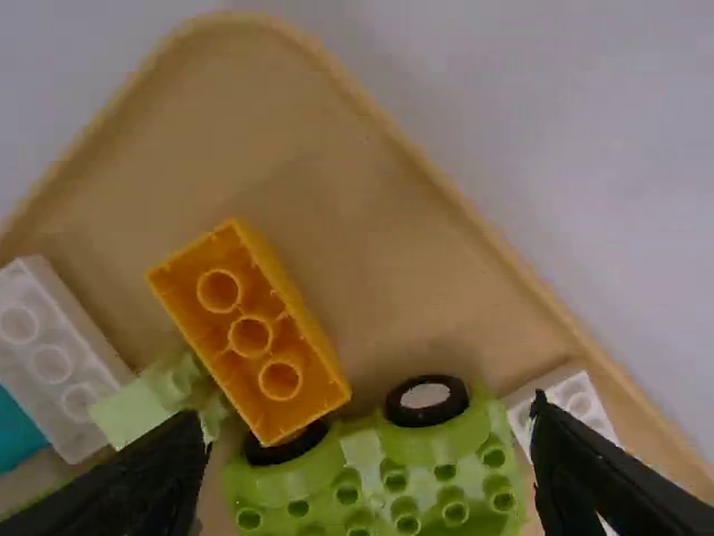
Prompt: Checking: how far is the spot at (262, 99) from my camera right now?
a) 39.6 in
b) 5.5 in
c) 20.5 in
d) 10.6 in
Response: b) 5.5 in

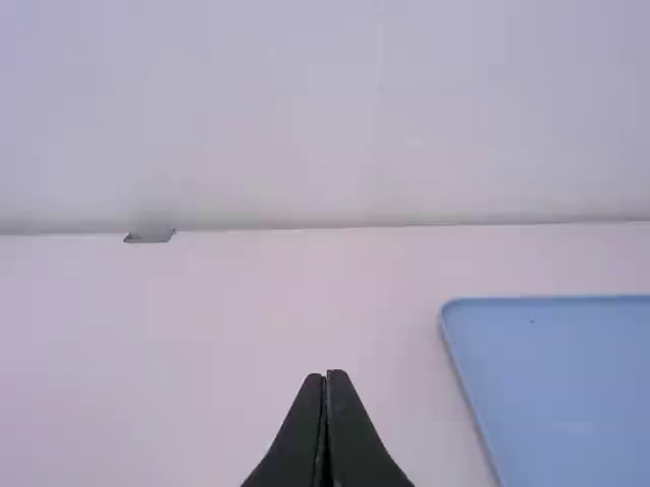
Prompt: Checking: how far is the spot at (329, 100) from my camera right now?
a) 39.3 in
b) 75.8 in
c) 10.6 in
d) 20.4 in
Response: d) 20.4 in

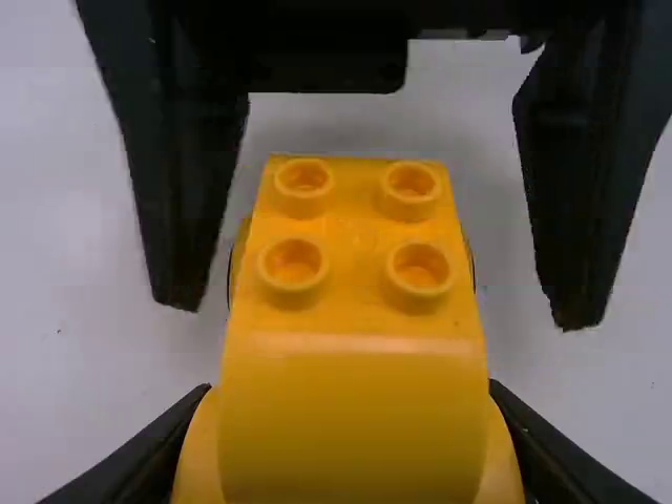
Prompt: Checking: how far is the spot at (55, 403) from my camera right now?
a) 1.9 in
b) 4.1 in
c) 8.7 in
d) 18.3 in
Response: b) 4.1 in

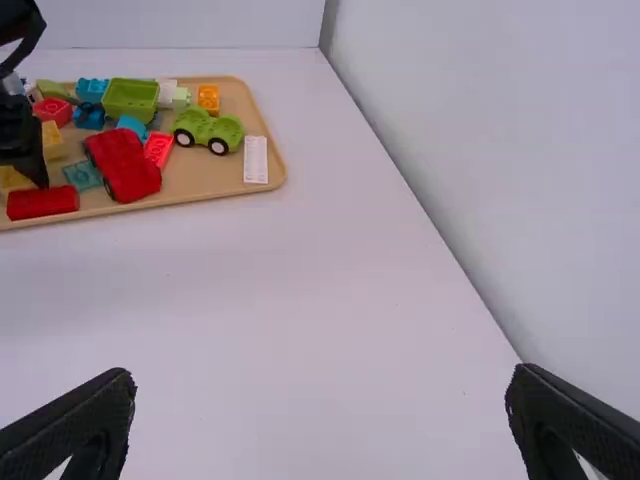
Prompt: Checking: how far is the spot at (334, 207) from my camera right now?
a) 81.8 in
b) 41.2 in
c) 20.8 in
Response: c) 20.8 in

